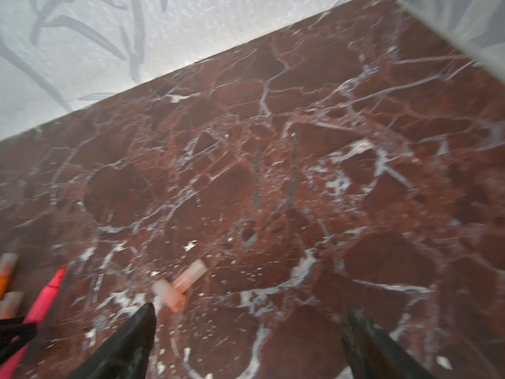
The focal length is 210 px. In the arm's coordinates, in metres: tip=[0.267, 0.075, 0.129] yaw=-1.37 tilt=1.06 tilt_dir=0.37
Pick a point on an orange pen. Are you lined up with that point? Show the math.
Orange pen: pixel (0, 277)
Going straight down, the gripper lands at: (284, 324)
Error right in the picture ≈ -0.398 m
Error up in the picture ≈ 0.064 m
Picture right, in the arm's axes = (cos(yaw), sin(yaw)) = (cos(-1.37), sin(-1.37)) = (0.199, -0.980)
Picture up, in the arm's axes = (-sin(yaw), cos(yaw)) = (0.980, 0.199)
Move = error right × picture right + error up × picture up = -0.398 × (0.199, -0.980) + 0.064 × (0.980, 0.199) = (-0.016, 0.403) m
Target = tip + move = (0.267, 0.075) + (-0.016, 0.403) = (0.251, 0.478) m
Length of the move = √((-0.016)² + 0.403²) = 0.403 m
Lined up (within 0.02 m)? 0.403 ≥ 0.02, so no
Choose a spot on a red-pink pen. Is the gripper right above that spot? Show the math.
Red-pink pen: pixel (42, 304)
Going straight down, the gripper lands at: (284, 324)
Error right in the picture ≈ -0.279 m
Error up in the picture ≈ 0.025 m
Picture right, in the arm's axes = (cos(yaw), sin(yaw)) = (cos(-1.37), sin(-1.37)) = (0.199, -0.980)
Picture up, in the arm's axes = (-sin(yaw), cos(yaw)) = (0.980, 0.199)
Move = error right × picture right + error up × picture up = -0.279 × (0.199, -0.980) + 0.025 × (0.980, 0.199) = (-0.031, 0.278) m
Target = tip + move = (0.267, 0.075) + (-0.031, 0.278) = (0.236, 0.353) m
Length of the move = √((-0.031)² + 0.278²) = 0.280 m
Lined up (within 0.02 m)? 0.280 ≥ 0.02, so no
